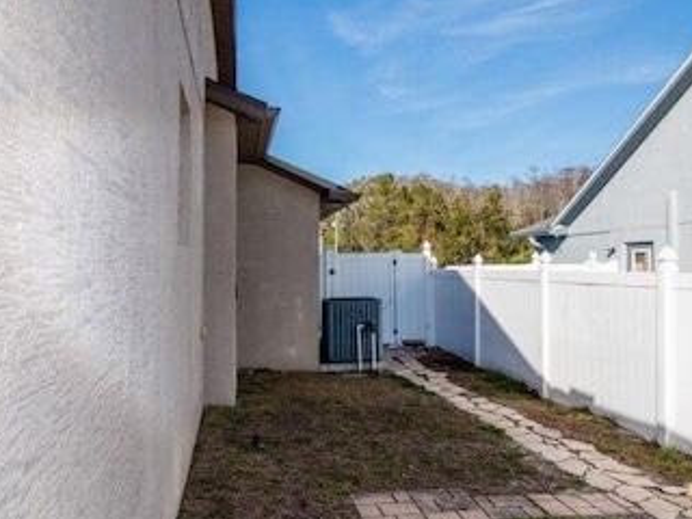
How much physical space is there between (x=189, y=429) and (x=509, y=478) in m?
2.71

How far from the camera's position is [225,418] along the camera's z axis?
7.87 meters

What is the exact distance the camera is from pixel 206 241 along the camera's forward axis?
28.2 feet

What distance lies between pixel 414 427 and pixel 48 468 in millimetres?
6563

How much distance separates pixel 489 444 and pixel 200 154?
411 cm

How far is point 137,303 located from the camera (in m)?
2.94

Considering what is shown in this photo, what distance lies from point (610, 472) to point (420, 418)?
8.51 ft

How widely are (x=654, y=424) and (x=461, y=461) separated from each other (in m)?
2.29

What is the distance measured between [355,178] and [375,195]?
5.24 meters

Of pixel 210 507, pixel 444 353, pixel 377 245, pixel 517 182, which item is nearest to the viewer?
pixel 210 507

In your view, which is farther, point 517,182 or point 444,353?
point 517,182

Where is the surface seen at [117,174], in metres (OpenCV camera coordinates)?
(-0.75, -0.27, 2.51)

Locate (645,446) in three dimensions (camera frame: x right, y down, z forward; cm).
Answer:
(307, 191, 700)

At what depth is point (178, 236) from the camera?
209 inches

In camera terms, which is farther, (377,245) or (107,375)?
(377,245)

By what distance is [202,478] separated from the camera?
5.67m

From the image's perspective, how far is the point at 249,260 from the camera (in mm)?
11038

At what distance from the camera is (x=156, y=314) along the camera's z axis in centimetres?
361

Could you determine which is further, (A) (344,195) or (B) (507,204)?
(B) (507,204)

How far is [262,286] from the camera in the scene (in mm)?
11154

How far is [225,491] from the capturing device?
5.38 metres

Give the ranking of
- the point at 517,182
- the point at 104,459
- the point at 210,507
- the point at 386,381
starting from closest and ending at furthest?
the point at 104,459
the point at 210,507
the point at 386,381
the point at 517,182

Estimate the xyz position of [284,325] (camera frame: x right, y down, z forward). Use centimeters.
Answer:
(-94, 104, 1123)
